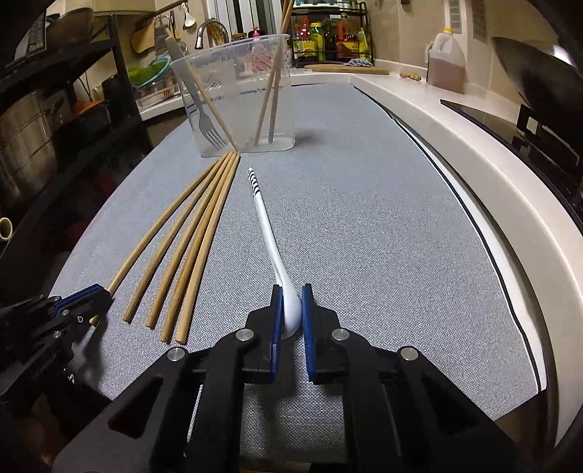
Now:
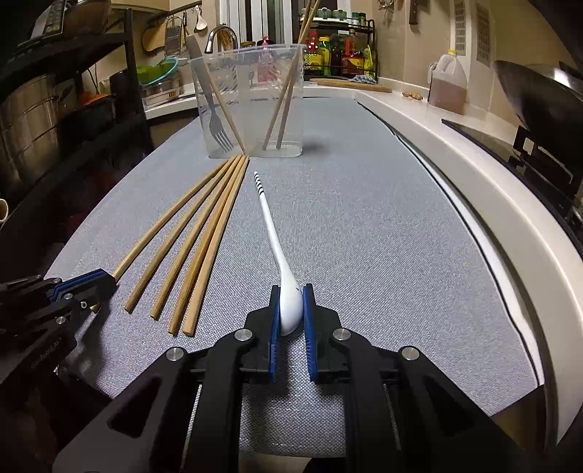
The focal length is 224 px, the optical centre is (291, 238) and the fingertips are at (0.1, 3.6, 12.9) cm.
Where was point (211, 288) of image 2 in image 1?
[202, 296]
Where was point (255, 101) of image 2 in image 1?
[245, 94]
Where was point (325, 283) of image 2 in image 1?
[314, 286]
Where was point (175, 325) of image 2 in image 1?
[167, 334]
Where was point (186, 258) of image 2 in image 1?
[178, 266]
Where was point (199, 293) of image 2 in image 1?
[190, 303]
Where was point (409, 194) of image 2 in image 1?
[406, 183]
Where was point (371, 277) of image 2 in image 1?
[362, 278]
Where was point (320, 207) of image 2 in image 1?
[311, 203]
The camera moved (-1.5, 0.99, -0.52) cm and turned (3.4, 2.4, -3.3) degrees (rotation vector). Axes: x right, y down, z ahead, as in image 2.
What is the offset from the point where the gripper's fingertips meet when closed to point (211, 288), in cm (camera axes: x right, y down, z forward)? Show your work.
Same point in image 1: (202, 296)
Lens distortion: too large to triangulate
Depth ≈ 13.9 cm
Right of the camera ≈ -5.2 cm
Down from the camera ≈ 3.3 cm
Offset = (right, down, depth) - fingertips = (-5.2, 3.3, 13.9) - (0.1, 3.6, 12.9) = (-5.3, -0.3, 1.0) cm
Would closing now pinch that exact spot? no
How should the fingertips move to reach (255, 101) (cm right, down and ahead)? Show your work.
Same point in image 1: (245, 94)
Lens distortion: too large to triangulate
Depth ≈ 24.2 cm
Right of the camera ≈ -4.4 cm
Down from the camera ≈ -17.3 cm
Offset = (right, down, depth) - fingertips = (-4.4, -17.3, 24.2) - (0.1, 3.6, 12.9) = (-4.5, -20.9, 11.3) cm
Would closing now pinch that exact spot? no
